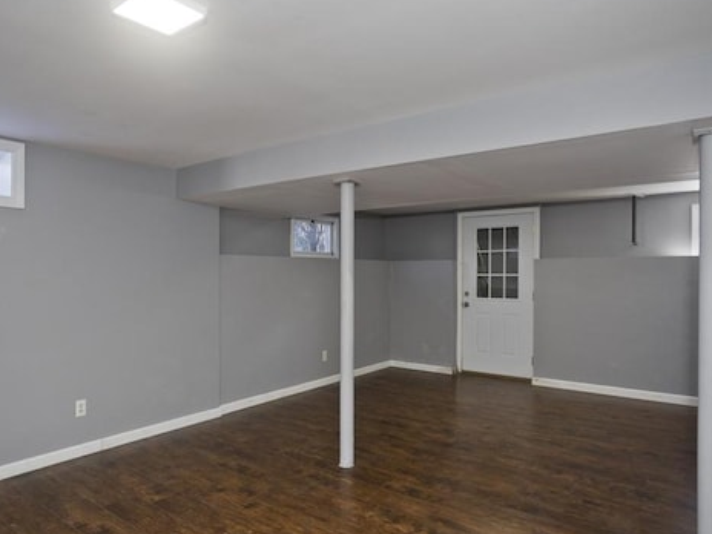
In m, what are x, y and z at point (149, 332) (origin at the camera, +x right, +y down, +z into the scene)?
(-1.74, 0.55, 4.15)

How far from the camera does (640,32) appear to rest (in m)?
2.03

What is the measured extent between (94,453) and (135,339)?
2.97 feet

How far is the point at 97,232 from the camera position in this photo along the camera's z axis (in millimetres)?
3806

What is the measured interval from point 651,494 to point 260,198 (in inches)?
140

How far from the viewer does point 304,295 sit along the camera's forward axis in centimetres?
585

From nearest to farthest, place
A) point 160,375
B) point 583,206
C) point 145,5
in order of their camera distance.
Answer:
point 145,5
point 160,375
point 583,206

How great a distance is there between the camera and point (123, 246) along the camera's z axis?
3.97 meters

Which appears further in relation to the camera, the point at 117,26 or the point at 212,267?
the point at 212,267

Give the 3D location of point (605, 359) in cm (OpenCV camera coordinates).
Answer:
(275, 103, 573)

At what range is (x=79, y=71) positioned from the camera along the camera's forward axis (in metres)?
2.27

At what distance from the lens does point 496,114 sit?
276cm

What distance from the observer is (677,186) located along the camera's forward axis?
4820mm

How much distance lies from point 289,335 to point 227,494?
2.64 meters

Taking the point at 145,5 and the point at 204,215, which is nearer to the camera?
the point at 145,5

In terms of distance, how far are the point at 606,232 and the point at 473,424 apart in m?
2.89

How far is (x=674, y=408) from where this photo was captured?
5.10 meters

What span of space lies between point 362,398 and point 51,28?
4445 millimetres

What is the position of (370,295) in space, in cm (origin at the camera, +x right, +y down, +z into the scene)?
(19, 39, 692)

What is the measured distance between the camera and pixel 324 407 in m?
5.10

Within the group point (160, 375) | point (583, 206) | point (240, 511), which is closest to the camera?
point (240, 511)

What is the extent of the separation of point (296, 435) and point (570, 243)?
13.0 feet

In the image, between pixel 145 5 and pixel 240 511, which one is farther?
pixel 240 511
